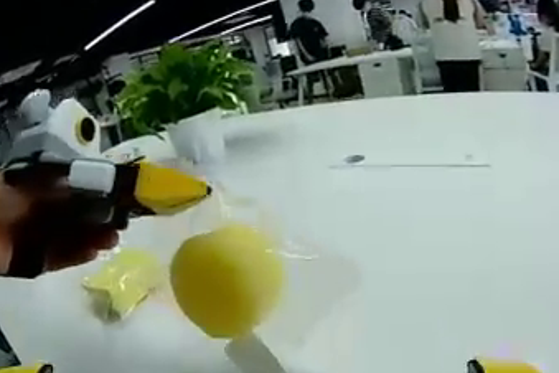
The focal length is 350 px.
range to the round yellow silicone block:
215 mm
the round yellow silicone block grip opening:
76 mm
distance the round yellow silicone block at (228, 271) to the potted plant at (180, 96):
712 mm
